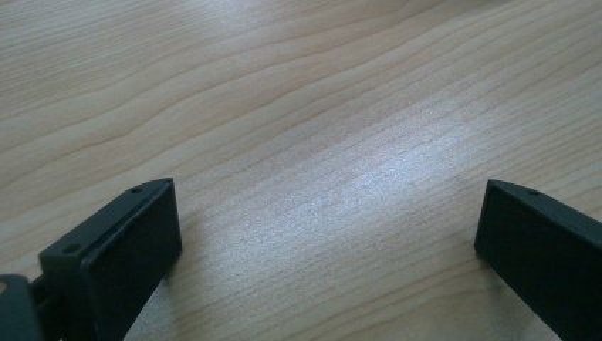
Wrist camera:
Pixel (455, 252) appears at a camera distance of 3.9 inches.
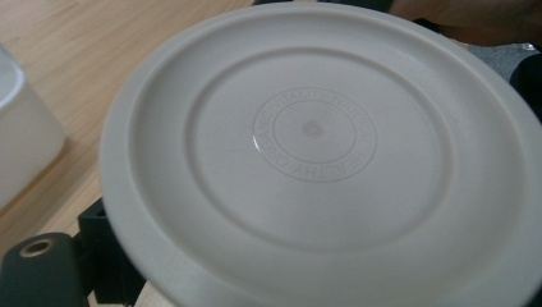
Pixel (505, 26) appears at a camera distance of 6.9 inches.
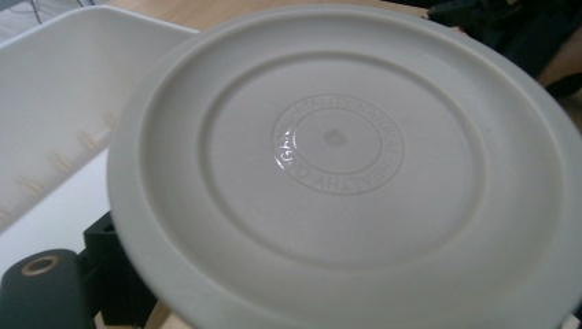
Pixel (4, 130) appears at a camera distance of 7.5 inches.
